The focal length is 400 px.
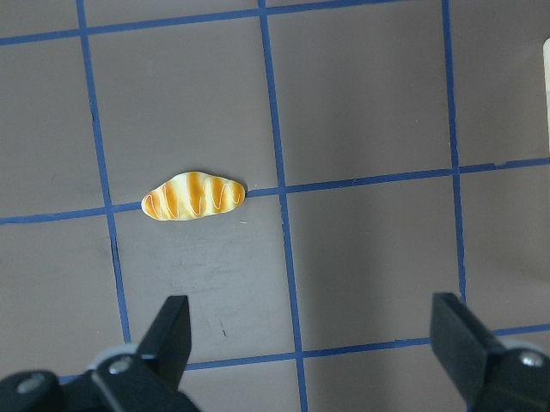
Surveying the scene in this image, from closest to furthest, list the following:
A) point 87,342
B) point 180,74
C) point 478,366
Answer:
point 478,366 < point 180,74 < point 87,342

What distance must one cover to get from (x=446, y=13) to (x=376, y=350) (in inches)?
18.63

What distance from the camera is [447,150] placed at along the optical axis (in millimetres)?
550

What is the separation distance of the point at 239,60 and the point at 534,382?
0.514 meters

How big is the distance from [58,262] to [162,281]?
14.8 cm

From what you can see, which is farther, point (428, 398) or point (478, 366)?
point (428, 398)

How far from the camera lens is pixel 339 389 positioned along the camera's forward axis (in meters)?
0.581

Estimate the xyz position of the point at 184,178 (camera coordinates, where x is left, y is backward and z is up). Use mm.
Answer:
(129, -530, 35)

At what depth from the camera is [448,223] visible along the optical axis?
0.560m

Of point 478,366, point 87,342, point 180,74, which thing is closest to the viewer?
point 478,366

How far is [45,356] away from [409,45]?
26.26 inches

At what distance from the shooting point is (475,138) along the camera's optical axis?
549 millimetres

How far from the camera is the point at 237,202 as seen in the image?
0.531 meters

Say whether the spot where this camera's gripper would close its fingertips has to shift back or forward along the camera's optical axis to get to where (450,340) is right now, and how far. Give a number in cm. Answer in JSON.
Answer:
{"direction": "back", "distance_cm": 3.1}

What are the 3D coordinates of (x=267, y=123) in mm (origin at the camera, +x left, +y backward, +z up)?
(19, -543, 110)

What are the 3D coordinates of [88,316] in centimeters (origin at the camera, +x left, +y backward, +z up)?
(27.4, -56.7, -15.8)

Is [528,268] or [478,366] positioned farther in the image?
[528,268]

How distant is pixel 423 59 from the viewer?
1.764 ft

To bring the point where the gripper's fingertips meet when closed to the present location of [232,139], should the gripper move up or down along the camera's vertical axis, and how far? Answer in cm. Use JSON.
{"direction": "up", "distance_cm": 12.7}

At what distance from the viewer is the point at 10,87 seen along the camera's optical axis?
53.4 centimetres

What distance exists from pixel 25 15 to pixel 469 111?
1.986 feet

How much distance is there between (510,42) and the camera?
53.6cm

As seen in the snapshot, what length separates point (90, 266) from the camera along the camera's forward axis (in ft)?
1.835

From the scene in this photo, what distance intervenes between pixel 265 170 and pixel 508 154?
33.5 cm

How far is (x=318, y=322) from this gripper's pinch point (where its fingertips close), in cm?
43.3

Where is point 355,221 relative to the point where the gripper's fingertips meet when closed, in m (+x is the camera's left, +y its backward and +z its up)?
(-0.090, -0.399, 0.015)

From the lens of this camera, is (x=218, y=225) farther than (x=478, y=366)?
Yes
